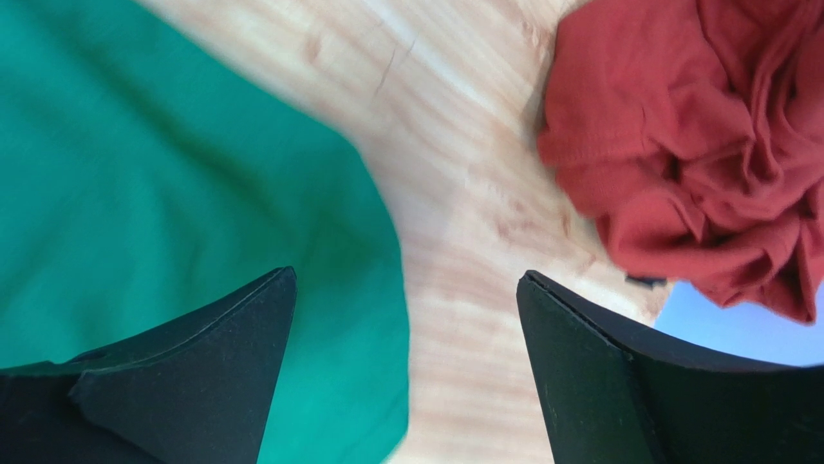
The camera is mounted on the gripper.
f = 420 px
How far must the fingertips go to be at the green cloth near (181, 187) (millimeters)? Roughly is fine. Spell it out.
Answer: Eighty-three millimetres.
